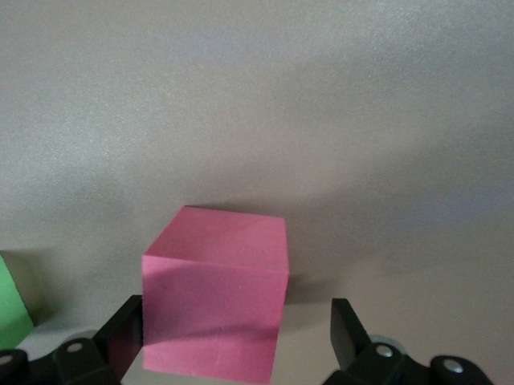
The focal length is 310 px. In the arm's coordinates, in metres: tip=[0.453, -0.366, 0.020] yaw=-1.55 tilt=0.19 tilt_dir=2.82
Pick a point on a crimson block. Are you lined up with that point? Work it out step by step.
Crimson block: pixel (215, 294)
Where the gripper would land: (239, 313)
Error right in the image: about -0.005 m
Error up in the image: about 0.031 m
Image right, in the arm's axes = (cos(yaw), sin(yaw)) = (cos(-1.55), sin(-1.55)) = (0.021, -1.000)
Image up, in the arm's axes = (-sin(yaw), cos(yaw)) = (1.000, 0.021)
Move = error right * image right + error up * image up = -0.005 * (0.021, -1.000) + 0.031 * (1.000, 0.021) = (0.031, 0.006) m
Goal = tip + move = (0.453, -0.366) + (0.031, 0.006) = (0.484, -0.360) m
Distance to move = sqrt(0.031^2 + 0.006^2) = 0.032 m
Lined up (within 0.02 m)? 0.032 >= 0.02, so no
